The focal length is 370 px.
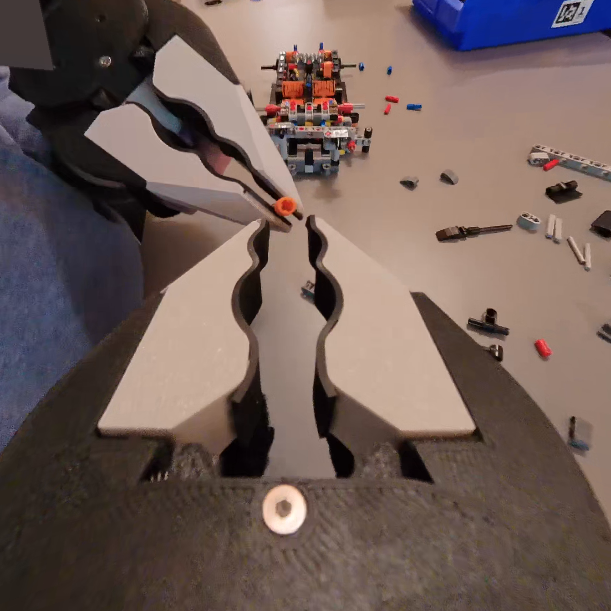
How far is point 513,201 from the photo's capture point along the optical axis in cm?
30.7

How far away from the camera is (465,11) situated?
1.305ft

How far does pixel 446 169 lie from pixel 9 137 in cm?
32.9

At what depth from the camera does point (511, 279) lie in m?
0.268

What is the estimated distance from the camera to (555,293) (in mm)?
261

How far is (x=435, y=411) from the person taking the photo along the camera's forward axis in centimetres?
7.1

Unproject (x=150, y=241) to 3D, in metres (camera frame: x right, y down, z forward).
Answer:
(-0.133, -0.058, 0.303)

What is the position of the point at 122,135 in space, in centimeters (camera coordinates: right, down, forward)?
(-8.2, -7.7, 15.0)

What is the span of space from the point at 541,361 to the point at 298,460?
0.158 metres

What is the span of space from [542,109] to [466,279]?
0.253 metres

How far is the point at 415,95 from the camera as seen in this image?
0.400m

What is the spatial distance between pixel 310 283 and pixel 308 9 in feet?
1.855

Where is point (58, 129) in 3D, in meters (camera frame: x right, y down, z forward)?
(-0.113, -0.082, 0.153)

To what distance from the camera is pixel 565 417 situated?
0.727 feet

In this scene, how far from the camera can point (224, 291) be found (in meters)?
0.093

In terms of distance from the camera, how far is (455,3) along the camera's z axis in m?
0.409
